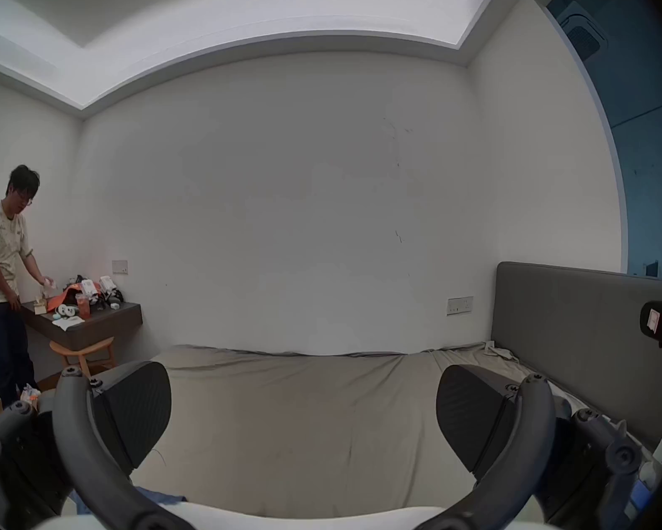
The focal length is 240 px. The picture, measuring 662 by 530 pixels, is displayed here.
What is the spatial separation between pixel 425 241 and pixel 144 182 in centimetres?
174.3

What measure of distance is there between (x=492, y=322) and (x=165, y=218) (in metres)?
2.10

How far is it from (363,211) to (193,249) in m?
0.97

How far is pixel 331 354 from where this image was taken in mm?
1277

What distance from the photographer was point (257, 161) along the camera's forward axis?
3.819 ft

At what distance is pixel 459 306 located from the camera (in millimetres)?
1268

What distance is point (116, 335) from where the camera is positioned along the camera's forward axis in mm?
983

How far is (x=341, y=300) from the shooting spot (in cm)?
124.6

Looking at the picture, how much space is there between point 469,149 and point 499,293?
2.841 feet

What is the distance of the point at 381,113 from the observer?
45.35 inches

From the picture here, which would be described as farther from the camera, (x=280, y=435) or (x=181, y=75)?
(x=181, y=75)

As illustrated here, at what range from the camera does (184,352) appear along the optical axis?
3.745 feet

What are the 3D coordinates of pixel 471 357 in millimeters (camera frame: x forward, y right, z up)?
(1127, 780, -511)

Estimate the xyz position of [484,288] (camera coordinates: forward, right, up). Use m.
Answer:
(1.263, 0.929, -0.153)

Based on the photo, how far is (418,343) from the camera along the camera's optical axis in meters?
1.28

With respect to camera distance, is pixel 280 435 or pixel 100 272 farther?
pixel 100 272

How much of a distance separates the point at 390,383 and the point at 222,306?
961mm

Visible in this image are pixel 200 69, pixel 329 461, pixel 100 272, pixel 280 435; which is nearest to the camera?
pixel 329 461

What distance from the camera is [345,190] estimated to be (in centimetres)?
119.2

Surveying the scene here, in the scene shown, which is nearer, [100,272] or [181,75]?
[181,75]

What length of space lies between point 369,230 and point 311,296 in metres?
0.45

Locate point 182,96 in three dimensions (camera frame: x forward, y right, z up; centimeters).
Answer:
(109.5, -95.2, 111.0)

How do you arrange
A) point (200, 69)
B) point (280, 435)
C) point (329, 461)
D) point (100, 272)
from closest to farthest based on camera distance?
point (329, 461) < point (280, 435) < point (200, 69) < point (100, 272)
